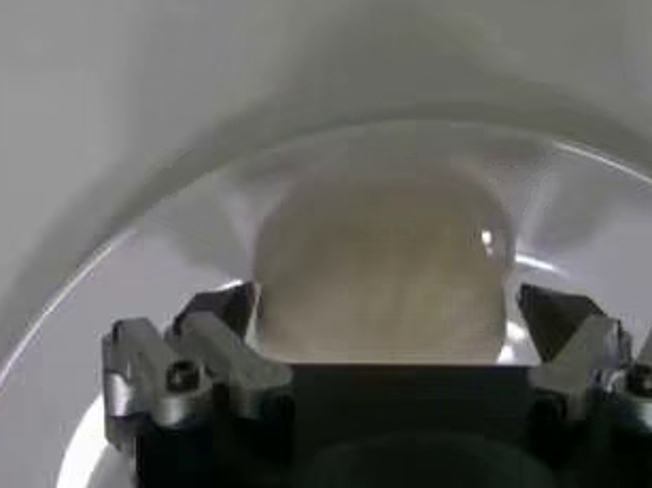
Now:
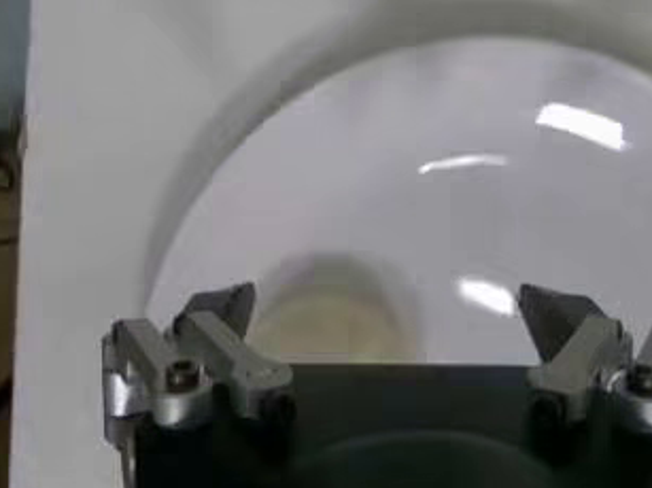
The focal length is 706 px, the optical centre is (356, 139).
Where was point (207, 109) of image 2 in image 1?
[31, 250]
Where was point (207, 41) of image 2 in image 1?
[24, 159]
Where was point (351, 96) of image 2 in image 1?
[208, 224]
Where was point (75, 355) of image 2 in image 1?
out of view
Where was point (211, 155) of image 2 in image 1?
[41, 312]
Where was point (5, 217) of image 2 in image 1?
out of view
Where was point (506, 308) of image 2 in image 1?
hidden
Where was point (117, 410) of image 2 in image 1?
on the gripper
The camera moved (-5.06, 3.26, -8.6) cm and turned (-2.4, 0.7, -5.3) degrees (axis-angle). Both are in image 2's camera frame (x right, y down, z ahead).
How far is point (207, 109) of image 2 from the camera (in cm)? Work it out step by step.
In image 1: (31, 250)
Lens distortion: small
Without the rotation = (31, 250) rotated by (2.4, -0.7, 5.3) degrees = (15, 190)
Parallax in x = 15 - 207 = -192 px
Pixels from centre = 15 - 356 = -341 px
Depth = (focal length * move right - pixels from centre * move ahead) / parallax = (706 * (-5.06) - (-341) * (-8.6)) / (-192) = (-3572.36 - 2932.6) / (-192) = -6504.96 / (-192) = 33.9 cm
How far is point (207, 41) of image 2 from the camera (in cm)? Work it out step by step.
In image 1: (24, 159)
Lens distortion: small
Without the rotation = (24, 159) rotated by (2.4, -0.7, 5.3) degrees = (14, 98)
Parallax in x = 14 - 207 = -193 px
Pixels from centre = 14 - 356 = -342 px
Depth = (focal length * move right - pixels from centre * move ahead) / parallax = (706 * (-5.06) - (-342) * (-8.6)) / (-193) = (-3572.36 - 2941.2) / (-193) = -6513.56 / (-193) = 33.7 cm
